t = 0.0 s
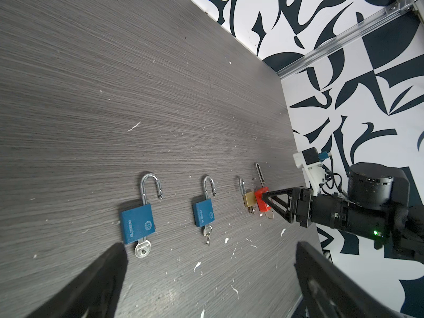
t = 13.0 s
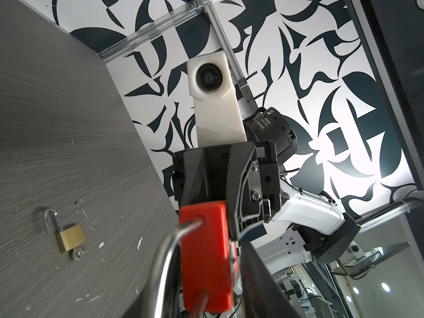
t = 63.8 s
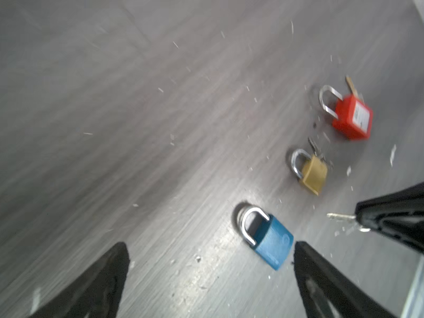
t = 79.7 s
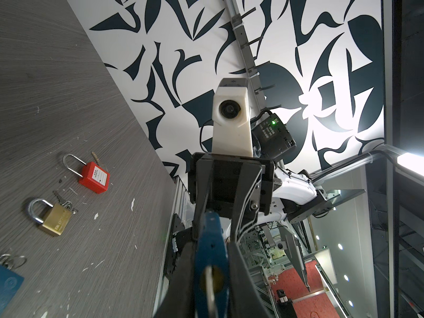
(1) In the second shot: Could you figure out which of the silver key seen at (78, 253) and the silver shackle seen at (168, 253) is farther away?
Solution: silver key
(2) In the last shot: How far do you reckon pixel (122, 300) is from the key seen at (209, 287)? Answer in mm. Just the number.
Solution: 336
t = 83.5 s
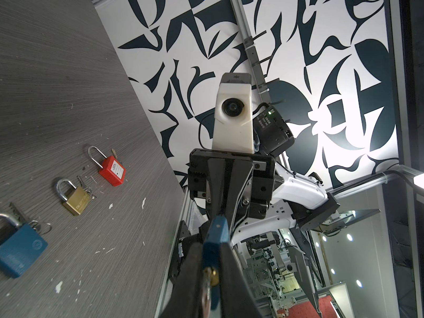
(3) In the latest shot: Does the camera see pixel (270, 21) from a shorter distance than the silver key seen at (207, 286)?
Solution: no
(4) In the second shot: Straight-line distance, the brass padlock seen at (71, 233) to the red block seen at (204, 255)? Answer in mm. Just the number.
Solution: 280
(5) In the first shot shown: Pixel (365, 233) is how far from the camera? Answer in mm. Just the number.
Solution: 313
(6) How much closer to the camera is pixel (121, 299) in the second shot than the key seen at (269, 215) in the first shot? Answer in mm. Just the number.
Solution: 152
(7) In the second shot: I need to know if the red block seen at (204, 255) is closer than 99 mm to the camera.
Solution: yes
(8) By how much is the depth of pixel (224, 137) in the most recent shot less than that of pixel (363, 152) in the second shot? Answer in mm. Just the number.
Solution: 532
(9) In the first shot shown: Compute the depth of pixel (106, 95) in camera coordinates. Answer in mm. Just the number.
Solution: 231
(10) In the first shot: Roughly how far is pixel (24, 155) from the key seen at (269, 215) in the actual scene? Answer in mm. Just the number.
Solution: 459
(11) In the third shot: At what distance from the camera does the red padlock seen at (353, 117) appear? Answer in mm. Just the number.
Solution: 224
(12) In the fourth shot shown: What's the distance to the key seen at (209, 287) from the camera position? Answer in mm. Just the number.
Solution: 69
